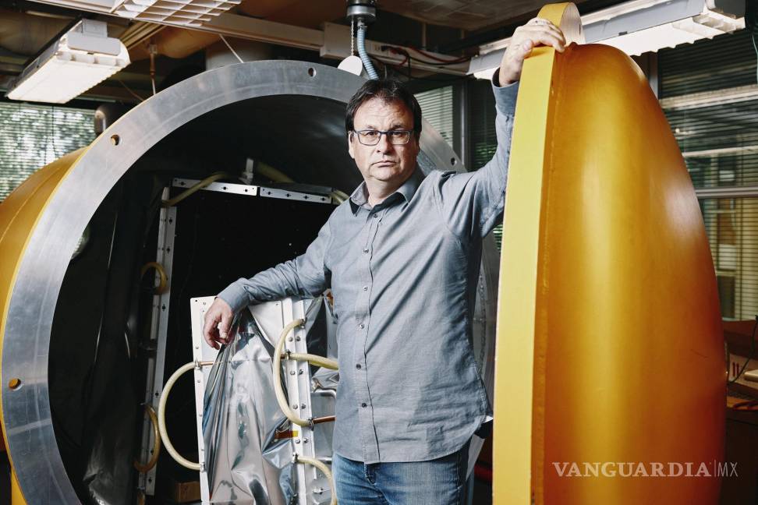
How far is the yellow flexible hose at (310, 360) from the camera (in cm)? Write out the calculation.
Endpoints: (283, 353), (338, 366)
Actual span ≈ 19.7 cm
Apparent span = √((338 − 283)² + (366 − 353)²) = 57 px
Focal length ≈ 690 px
Depth = focal length × actual span / apparent span = 690 × 19.7 / 57 = 238.5 cm
